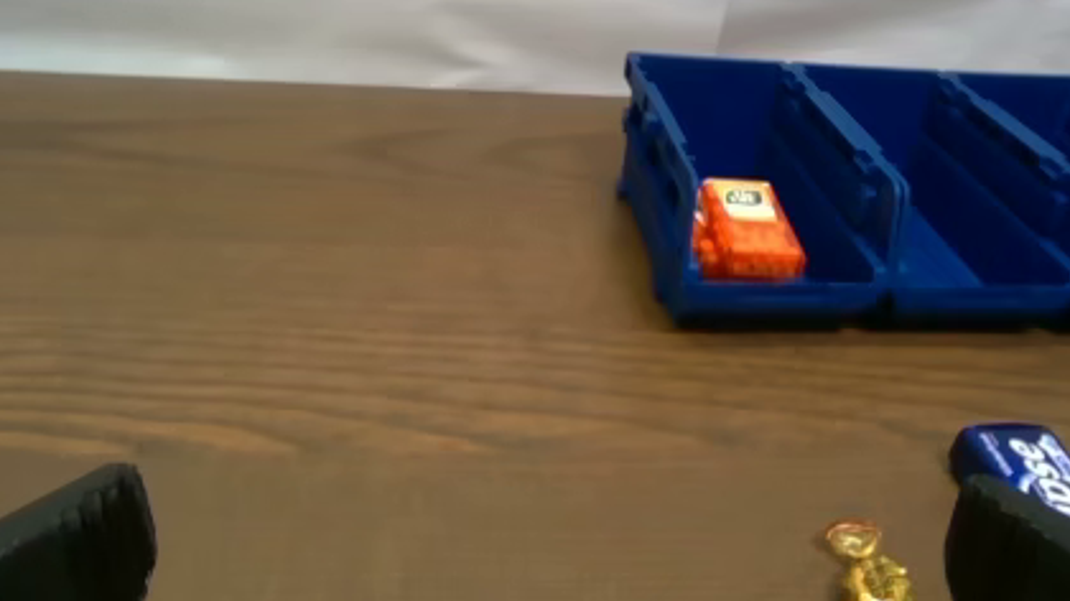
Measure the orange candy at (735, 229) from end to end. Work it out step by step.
Actual size ≈ 4.6 cm
Endpoints: (694, 229), (791, 229)
Size in pixels = 791 − 694 = 97 px
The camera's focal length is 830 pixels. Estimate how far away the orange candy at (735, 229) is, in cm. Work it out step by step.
Distance from the camera = focal length × actual size / size in pixels = 830 × 4.6 / 97 = 39.4 cm
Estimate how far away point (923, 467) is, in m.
0.337
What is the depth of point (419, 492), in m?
0.306
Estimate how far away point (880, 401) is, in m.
0.368
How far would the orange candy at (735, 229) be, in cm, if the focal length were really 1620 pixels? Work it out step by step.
Distance from the camera = focal length × actual size / size in pixels = 1620 × 4.6 / 97 = 76.8 cm
